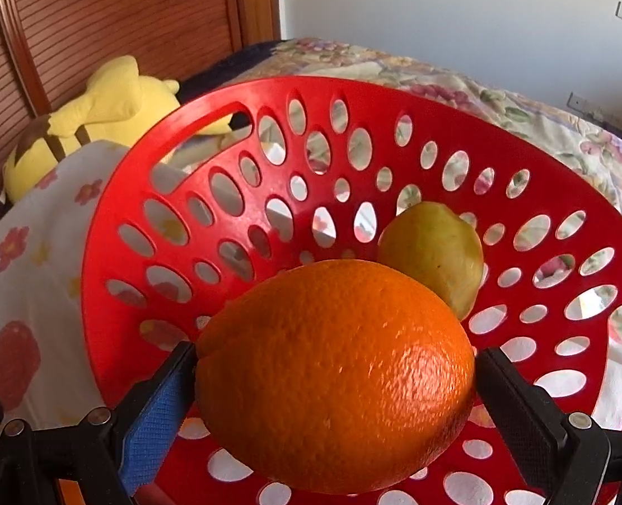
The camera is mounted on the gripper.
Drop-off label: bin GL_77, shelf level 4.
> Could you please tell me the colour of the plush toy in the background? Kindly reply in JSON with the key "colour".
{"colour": "yellow"}
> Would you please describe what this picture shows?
A gripper holds a large orange fruit over a red basket containing a smaller yellow-green fruit, with a floral-patterned bed and a yellow plush toy behind.
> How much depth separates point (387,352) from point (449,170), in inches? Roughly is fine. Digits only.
5
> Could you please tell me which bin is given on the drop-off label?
The label gives bin GL_77.
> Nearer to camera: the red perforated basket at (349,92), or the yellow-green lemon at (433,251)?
yellow-green lemon
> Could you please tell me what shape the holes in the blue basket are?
The basket is red; its holes are oval.
